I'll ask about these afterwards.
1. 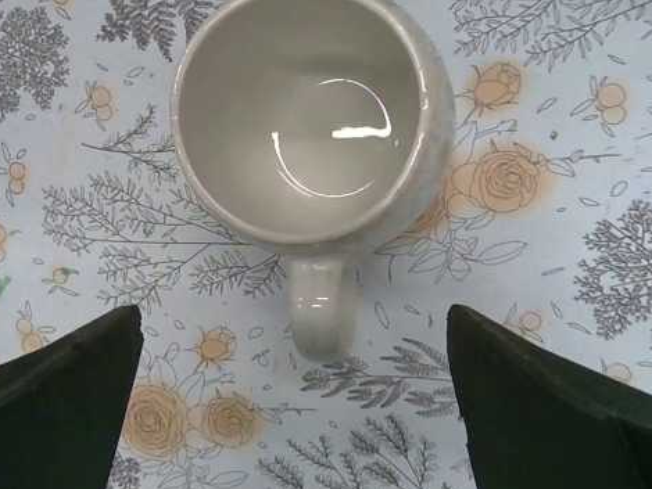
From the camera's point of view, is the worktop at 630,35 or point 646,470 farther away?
The worktop at 630,35.

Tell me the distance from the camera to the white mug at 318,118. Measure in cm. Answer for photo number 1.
24.4 cm.

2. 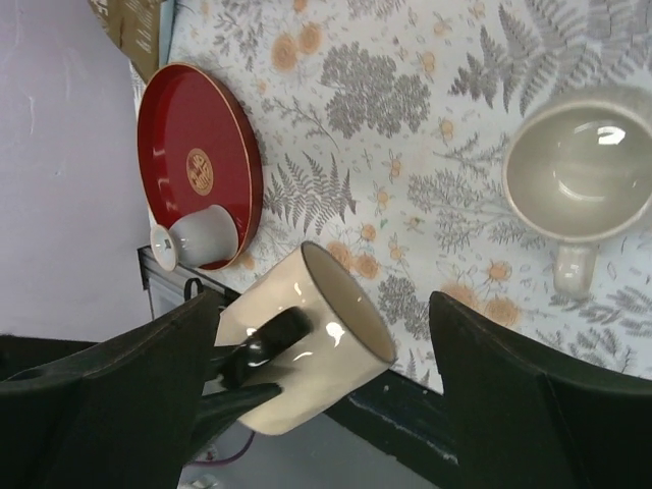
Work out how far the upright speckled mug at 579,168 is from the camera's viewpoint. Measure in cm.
29.0 cm.

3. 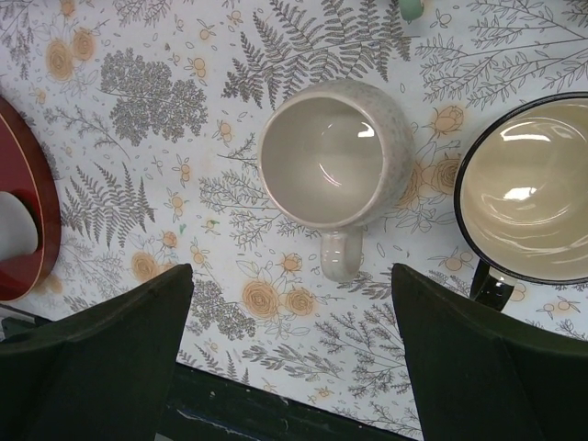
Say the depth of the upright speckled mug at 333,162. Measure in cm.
27.7 cm.

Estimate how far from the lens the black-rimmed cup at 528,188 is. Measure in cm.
24.1 cm.

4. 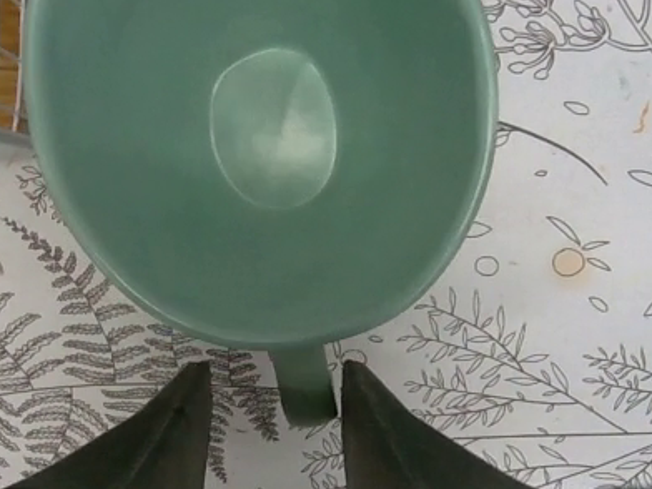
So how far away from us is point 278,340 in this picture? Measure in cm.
12.3 cm.

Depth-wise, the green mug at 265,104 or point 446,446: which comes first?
Point 446,446.

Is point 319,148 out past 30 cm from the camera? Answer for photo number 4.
No.

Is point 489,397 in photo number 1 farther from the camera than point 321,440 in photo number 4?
No.

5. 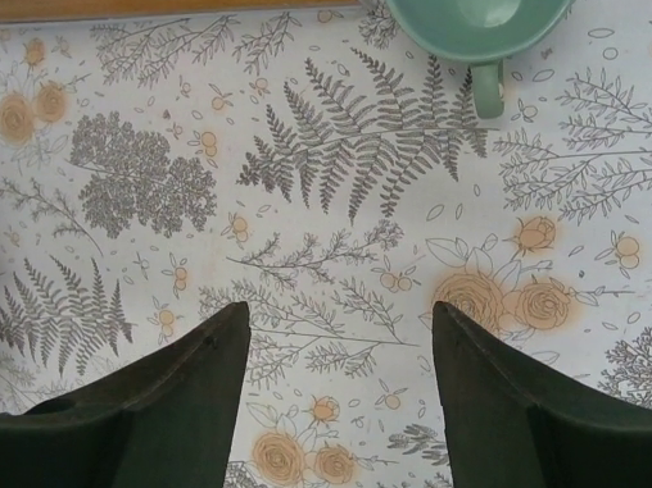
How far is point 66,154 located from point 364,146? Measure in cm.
23.5 cm.

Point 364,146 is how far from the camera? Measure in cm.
29.6 cm.

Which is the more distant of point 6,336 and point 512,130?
Point 6,336.

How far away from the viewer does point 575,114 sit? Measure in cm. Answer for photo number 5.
25.1 cm.

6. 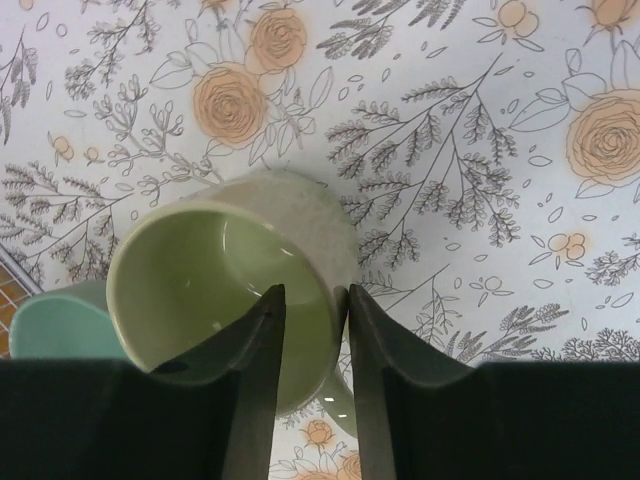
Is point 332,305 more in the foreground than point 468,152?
Yes.

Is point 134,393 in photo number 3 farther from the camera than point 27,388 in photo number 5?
No.

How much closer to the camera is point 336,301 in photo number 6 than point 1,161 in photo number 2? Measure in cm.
47.8 cm.

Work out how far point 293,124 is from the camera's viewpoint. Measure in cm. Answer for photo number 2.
46.1 cm.

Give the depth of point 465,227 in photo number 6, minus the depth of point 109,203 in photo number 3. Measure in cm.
-20.3 cm.

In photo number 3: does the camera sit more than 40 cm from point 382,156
No.

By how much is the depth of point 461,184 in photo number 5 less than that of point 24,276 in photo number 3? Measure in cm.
21.9 cm.

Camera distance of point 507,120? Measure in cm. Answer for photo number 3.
16.5 cm.

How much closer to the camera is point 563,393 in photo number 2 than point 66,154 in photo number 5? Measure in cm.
32.0 cm.

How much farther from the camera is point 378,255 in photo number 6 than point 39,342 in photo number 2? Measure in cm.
4.4 cm.

